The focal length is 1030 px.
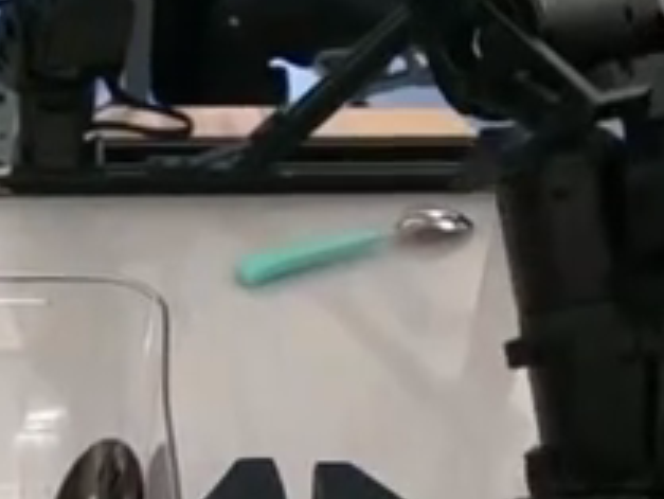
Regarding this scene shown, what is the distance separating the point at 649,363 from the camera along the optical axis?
307mm

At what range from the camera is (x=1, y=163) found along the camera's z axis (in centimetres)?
72.2

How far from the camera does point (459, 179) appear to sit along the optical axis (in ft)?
2.60

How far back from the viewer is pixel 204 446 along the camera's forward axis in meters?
0.49

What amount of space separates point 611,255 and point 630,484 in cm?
6.7

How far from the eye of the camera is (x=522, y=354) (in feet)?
1.08

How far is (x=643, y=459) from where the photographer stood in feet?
1.00

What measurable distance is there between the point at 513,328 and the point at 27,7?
381mm

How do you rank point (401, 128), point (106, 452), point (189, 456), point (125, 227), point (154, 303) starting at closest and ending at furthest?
point (106, 452) → point (189, 456) → point (154, 303) → point (125, 227) → point (401, 128)

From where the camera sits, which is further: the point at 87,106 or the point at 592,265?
the point at 87,106

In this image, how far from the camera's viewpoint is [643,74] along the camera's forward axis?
332 millimetres

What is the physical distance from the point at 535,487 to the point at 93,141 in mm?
499

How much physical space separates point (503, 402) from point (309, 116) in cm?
27.6

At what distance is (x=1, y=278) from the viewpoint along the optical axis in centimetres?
61.3

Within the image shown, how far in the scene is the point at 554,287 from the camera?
32.0 centimetres

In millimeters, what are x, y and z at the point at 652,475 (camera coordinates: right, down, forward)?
(91, 66, 306)

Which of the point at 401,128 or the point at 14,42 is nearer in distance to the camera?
the point at 14,42

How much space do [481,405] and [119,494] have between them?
22.1 centimetres

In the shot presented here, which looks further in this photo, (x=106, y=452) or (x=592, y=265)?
(x=106, y=452)

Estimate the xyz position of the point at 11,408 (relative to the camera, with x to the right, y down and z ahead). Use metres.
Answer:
(-0.164, 0.081, 0.505)

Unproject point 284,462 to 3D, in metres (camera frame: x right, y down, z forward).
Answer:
(-0.024, 0.103, 0.492)

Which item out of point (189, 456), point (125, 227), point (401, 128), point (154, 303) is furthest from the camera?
point (401, 128)

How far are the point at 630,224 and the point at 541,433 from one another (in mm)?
70
